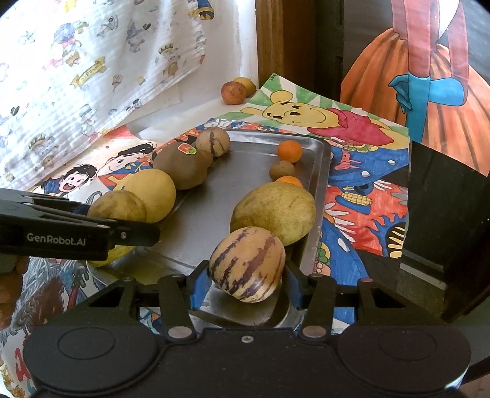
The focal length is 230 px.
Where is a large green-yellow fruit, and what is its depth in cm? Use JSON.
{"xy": [281, 208], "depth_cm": 16.1}
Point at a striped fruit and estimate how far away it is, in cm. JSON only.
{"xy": [247, 261], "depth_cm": 11.5}
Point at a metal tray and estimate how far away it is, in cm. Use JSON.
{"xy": [198, 223], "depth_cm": 22.2}
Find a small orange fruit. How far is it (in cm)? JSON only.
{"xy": [290, 151], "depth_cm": 27.6}
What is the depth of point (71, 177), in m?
0.31
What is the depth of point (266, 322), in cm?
14.1
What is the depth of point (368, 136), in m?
0.35
